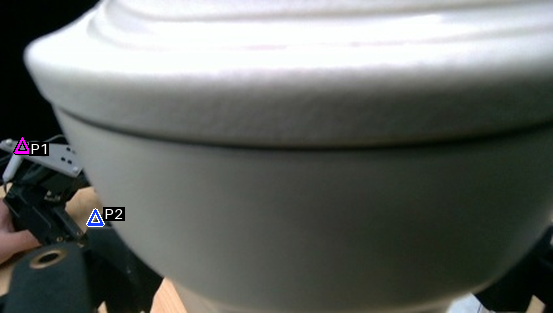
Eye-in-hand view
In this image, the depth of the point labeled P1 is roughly 31.9 centimeters.
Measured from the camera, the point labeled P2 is 40.5 centimeters away.
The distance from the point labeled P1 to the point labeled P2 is 13.5 centimeters.
